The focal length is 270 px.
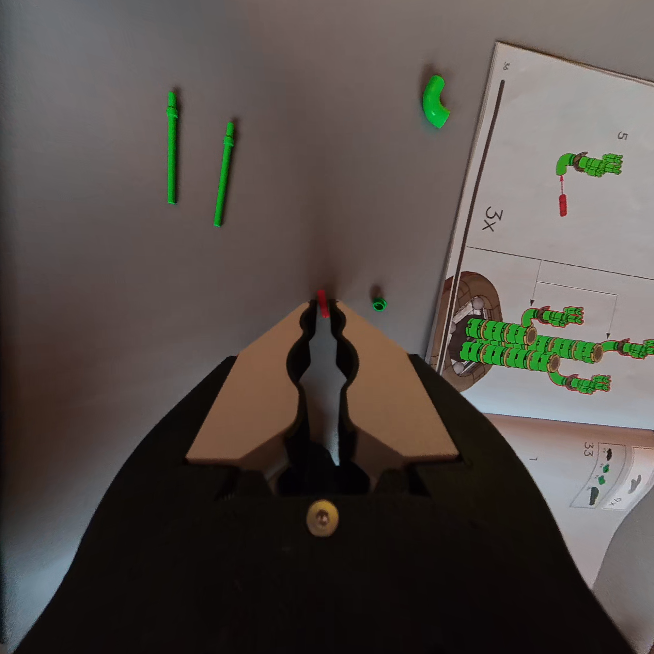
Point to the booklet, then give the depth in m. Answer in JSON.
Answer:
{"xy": [566, 247], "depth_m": 0.160}

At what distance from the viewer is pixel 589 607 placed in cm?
4.3

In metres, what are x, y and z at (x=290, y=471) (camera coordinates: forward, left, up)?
(0.150, 0.020, -0.079)

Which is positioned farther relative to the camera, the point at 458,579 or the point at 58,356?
the point at 58,356

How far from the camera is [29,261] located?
0.452ft

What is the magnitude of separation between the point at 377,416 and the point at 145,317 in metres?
0.137

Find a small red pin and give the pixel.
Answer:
(323, 303)

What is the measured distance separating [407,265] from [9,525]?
0.281 metres

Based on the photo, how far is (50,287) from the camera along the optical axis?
14.1 centimetres

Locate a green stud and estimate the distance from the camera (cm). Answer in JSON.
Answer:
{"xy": [379, 304], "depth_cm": 15.7}

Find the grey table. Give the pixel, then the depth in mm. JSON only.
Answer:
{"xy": [106, 318], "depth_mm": 147}

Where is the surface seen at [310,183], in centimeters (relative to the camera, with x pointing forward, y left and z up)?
(14.2, 0.9, 7.4)

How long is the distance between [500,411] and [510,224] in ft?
0.375

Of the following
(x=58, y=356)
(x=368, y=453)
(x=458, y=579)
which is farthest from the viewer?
(x=58, y=356)

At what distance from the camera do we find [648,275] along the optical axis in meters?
0.167

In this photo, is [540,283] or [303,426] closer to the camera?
[303,426]

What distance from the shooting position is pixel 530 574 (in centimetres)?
4.3

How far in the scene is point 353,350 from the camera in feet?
0.323

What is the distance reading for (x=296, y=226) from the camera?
146 millimetres

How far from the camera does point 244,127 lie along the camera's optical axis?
0.135 metres

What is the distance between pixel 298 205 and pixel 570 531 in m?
0.294
